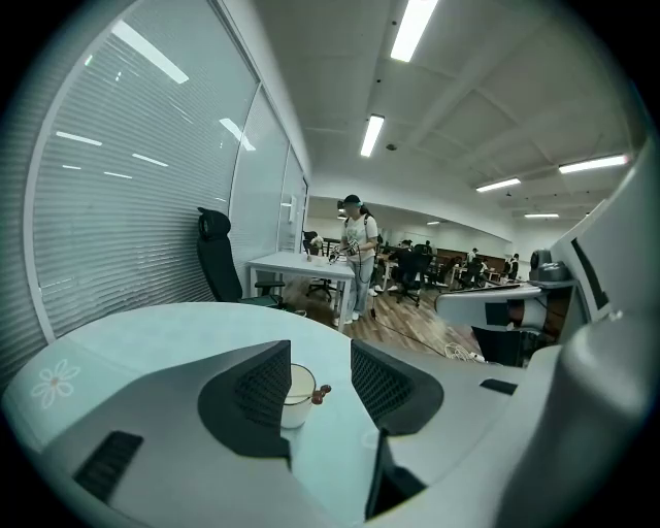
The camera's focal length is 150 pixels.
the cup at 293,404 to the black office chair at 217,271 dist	0.78 m
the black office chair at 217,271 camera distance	0.72 m
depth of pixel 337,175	3.93 m
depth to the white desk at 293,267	1.38 m
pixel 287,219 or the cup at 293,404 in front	The cup at 293,404
